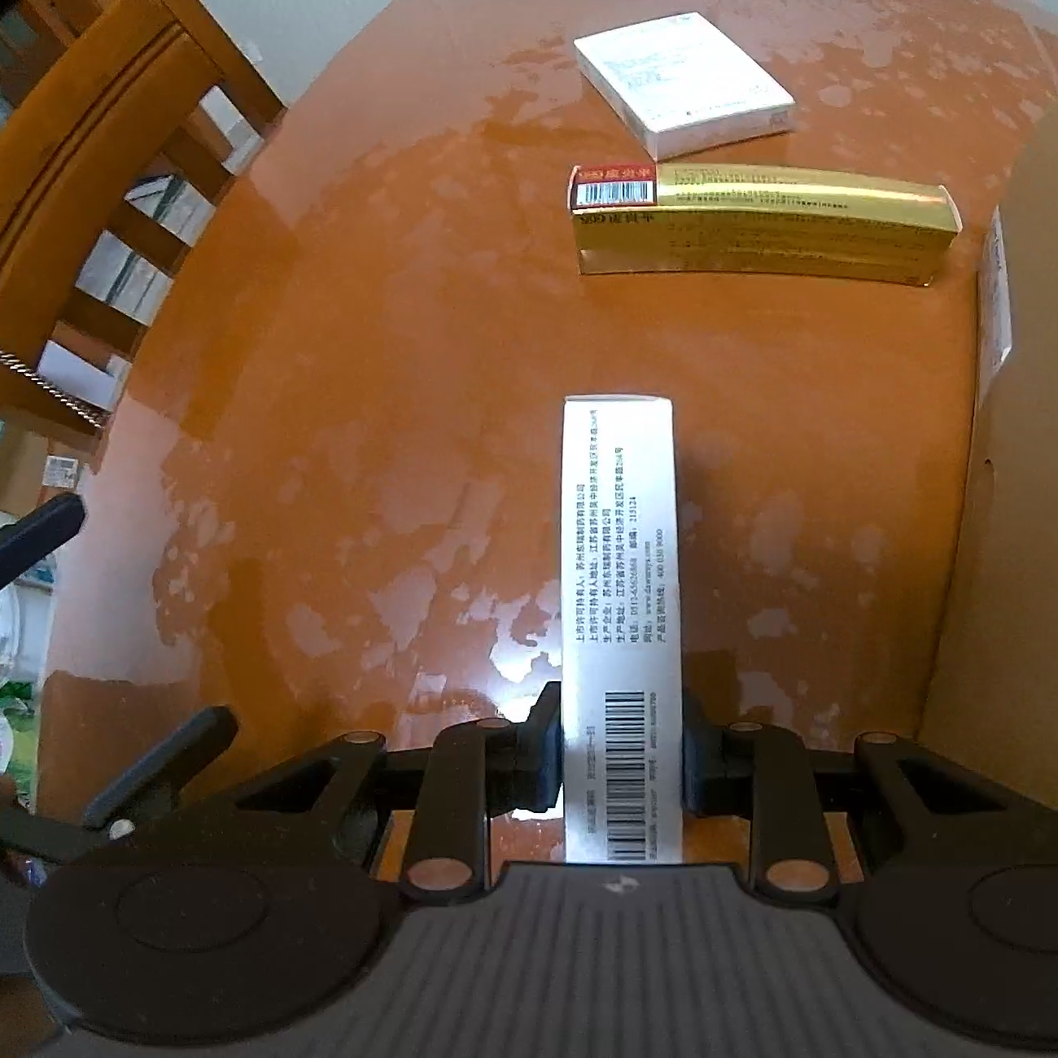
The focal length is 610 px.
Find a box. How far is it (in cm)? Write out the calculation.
Pixel: (622, 530)
Edges: (562, 629), (681, 629)
Size in the image = 681 - 562 = 119 px
Actual size ≈ 2.1 cm
Distance = focal length × actual size / size in the image = 610 × 2.1 / 119 = 10.8 cm
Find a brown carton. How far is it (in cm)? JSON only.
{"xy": [1050, 488], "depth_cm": 12.1}
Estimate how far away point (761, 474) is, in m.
0.19
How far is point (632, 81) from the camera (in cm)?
20.6
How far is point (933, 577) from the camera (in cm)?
17.7
